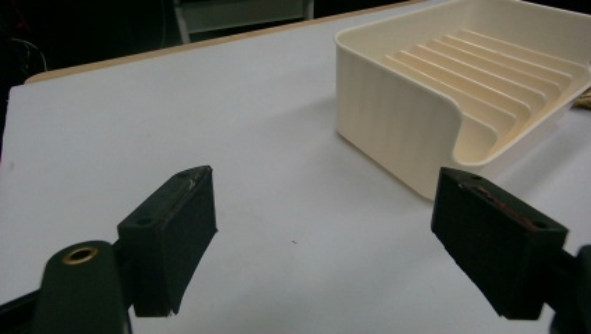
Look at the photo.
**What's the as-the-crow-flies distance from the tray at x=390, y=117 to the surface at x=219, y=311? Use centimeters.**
Somewhere around 17.3 cm.

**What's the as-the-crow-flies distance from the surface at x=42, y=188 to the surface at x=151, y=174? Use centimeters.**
Somewhere around 8.4 cm.

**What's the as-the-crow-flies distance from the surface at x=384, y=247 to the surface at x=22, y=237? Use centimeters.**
Somewhere around 25.2 cm.

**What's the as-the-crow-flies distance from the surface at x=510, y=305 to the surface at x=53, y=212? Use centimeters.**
Somewhere around 28.0 cm.

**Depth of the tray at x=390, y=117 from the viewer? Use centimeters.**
Looks like 22.2 cm.

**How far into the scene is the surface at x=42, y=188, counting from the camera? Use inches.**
9.6 in, roughly.

